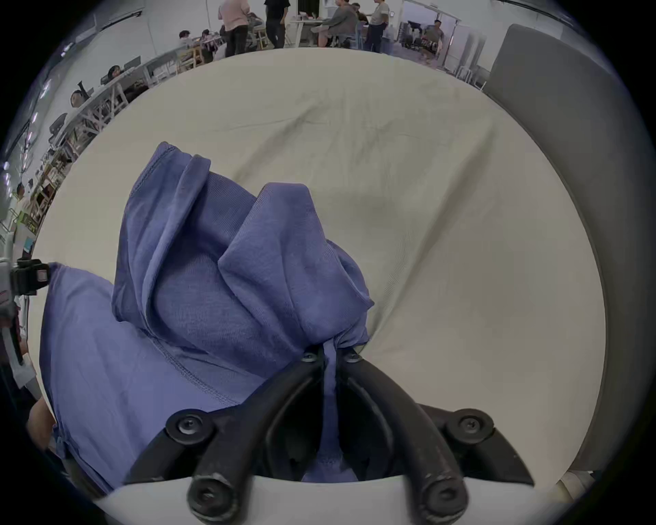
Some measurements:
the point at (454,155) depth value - 16.9 centimetres
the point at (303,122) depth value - 17.5 centimetres
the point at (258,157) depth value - 15.0 centimetres
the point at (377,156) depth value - 15.5 centimetres
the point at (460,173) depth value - 15.7 centimetres
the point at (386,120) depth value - 18.6 centimetres
